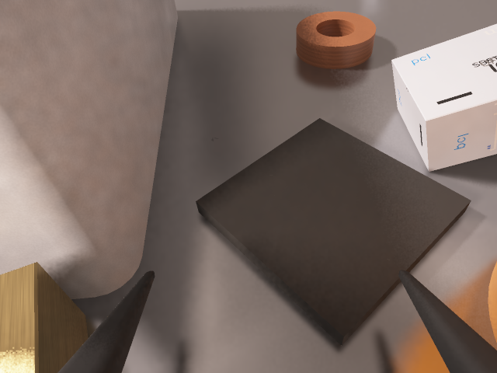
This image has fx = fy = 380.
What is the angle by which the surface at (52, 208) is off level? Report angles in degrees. 90°.
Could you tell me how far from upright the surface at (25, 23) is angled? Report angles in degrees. 0°.
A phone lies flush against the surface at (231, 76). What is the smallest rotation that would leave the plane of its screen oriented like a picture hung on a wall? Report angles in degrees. 90°.
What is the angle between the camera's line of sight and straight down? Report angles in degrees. 43°.
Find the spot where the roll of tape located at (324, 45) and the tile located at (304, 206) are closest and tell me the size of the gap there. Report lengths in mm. 79 millimeters.
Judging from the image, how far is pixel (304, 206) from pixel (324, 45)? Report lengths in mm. 157 millimeters.
